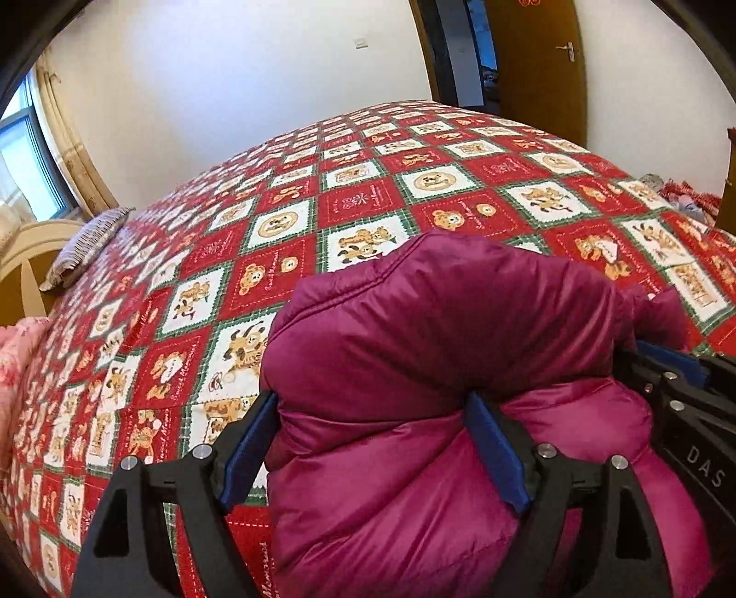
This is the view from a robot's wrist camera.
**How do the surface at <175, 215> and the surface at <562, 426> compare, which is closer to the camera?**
the surface at <562, 426>

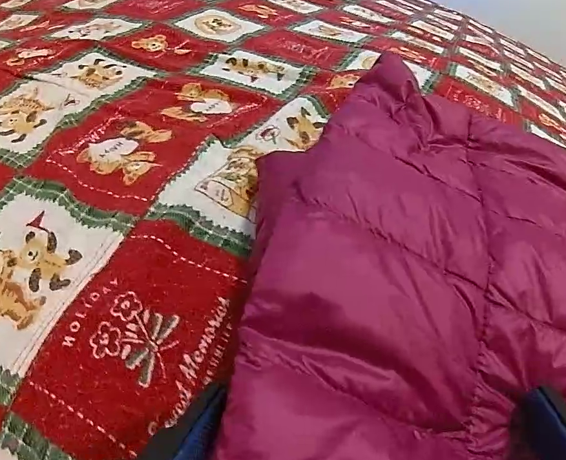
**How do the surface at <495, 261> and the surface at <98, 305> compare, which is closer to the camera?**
the surface at <495, 261>

